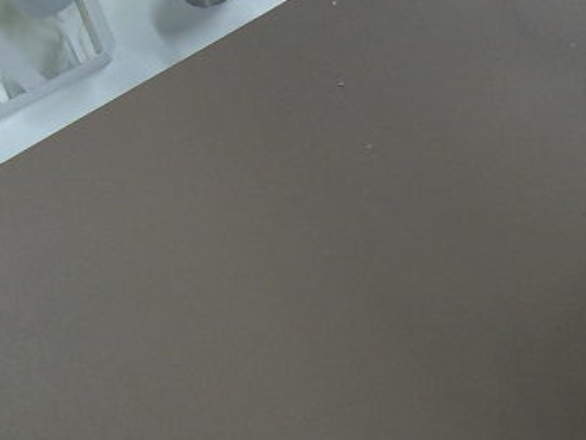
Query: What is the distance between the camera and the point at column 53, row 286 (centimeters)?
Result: 52.2 centimeters.
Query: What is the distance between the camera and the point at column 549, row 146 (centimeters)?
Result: 47.3 centimeters.
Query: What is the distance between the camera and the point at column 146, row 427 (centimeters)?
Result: 47.4 centimeters.
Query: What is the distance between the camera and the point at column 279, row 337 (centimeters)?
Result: 47.4 centimeters.
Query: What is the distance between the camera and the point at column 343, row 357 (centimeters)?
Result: 46.0 centimeters.
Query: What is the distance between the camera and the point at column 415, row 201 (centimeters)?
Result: 48.2 centimeters.
